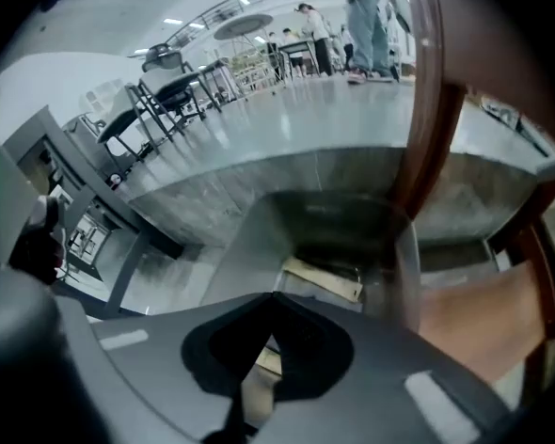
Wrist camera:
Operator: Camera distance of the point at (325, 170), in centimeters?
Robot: 20.1 centimeters
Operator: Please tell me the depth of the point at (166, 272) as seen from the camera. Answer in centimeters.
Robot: 51.3 centimeters
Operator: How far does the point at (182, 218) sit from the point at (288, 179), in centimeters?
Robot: 35.9 centimeters
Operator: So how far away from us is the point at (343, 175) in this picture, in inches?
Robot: 7.9 inches
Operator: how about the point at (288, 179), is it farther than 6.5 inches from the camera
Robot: yes
